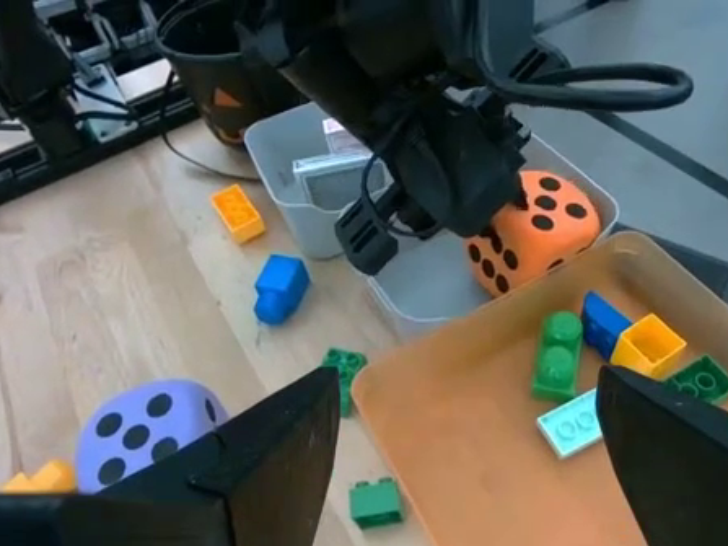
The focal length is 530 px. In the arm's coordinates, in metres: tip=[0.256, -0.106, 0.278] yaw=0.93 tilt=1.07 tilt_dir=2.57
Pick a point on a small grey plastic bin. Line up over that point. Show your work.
Small grey plastic bin: pixel (422, 294)
Where the gripper would land: below the image
Error right in the image ≈ -0.038 m
Error up in the image ≈ 0.250 m
Image right, in the arm's axes = (cos(yaw), sin(yaw)) = (cos(0.93), sin(0.93)) = (0.598, 0.802)
Image up, in the arm's axes = (-sin(yaw), cos(yaw)) = (-0.802, 0.598)
Move = error right * image right + error up * image up = -0.038 * (0.598, 0.802) + 0.250 * (-0.802, 0.598) = (-0.223, 0.119) m
Target = tip + move = (0.256, -0.106) + (-0.223, 0.119) = (0.033, 0.013) m
Length of the move = sqrt((-0.223)^2 + 0.119^2) = 0.253 m
Lined up already (within 0.02 m)? 0.253 >= 0.02, so no
